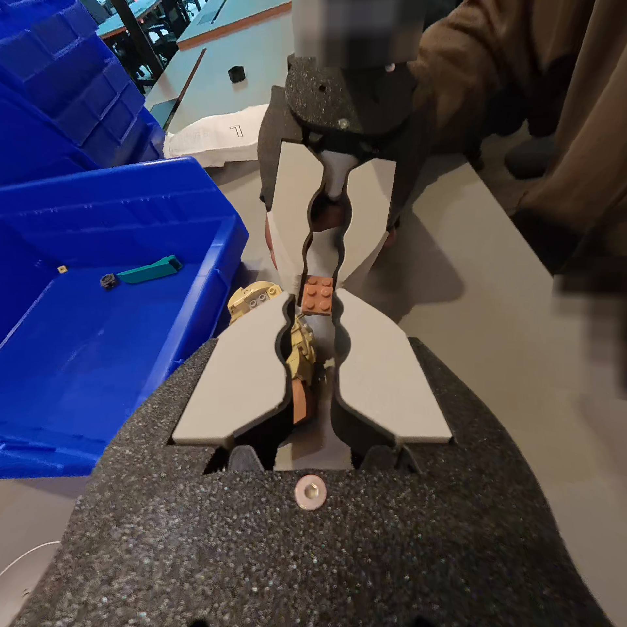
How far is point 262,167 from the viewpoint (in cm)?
15.0

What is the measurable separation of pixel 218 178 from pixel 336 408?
0.409 m

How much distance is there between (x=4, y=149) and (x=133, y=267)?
14.7 centimetres

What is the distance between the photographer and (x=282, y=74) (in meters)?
0.752

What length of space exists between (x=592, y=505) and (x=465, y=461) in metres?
0.140

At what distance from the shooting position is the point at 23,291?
0.313 metres

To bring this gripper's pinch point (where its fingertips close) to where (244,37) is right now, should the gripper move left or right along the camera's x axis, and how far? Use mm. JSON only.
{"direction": "left", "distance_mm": 294}

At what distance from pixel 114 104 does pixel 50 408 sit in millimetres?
356

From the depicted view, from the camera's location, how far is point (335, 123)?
0.482ft

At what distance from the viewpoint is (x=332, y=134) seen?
152 millimetres

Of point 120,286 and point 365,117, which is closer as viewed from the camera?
point 365,117

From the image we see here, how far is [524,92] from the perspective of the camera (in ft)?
0.876

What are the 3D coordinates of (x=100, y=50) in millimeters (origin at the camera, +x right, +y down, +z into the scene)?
(-270, -333, 333)

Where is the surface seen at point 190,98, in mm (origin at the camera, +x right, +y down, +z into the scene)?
(-394, -690, 844)

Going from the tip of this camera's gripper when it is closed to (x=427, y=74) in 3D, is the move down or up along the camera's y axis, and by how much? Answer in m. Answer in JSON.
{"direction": "up", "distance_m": 0.205}

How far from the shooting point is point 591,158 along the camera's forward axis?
196 mm

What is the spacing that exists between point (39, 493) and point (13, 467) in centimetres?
13.7

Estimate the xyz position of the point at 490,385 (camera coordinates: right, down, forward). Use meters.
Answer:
(0.112, 0.045, 0.167)

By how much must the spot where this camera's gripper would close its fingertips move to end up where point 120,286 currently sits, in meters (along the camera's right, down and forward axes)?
(-0.220, -0.021, 0.156)

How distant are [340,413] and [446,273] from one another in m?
0.188

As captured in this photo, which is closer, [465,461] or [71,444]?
[465,461]

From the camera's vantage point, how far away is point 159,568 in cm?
4.1

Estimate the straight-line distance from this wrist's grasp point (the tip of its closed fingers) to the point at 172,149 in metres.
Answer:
0.369

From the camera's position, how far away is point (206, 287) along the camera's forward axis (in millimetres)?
200

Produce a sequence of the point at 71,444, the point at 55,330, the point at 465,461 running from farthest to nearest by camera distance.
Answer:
the point at 55,330
the point at 71,444
the point at 465,461

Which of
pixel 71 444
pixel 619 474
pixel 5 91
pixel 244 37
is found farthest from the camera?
pixel 244 37

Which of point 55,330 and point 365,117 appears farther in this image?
point 55,330
